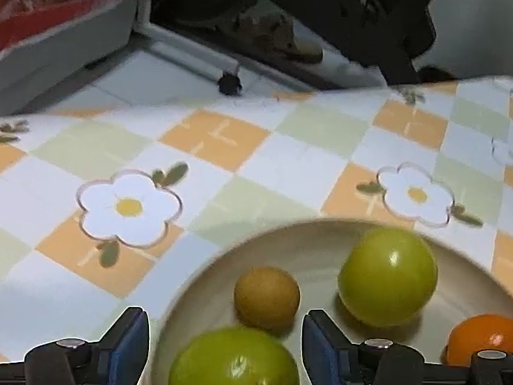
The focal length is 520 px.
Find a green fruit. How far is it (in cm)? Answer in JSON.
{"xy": [234, 379], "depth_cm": 17.5}
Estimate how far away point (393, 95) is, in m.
0.421
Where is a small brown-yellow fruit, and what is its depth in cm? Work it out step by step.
Location: (266, 294)
Edge pixels: (234, 290), (298, 305)
Span in the image = √((298 - 234)² + (305 - 290)²) = 66 px
Physical span ≈ 2.8 cm
Depth = focal length × physical span / span in the image = 520 × 2.8 / 66 = 22.1 cm
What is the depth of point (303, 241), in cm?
25.3
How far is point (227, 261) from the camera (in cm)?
23.3
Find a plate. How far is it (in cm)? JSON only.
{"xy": [312, 250], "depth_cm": 25.5}
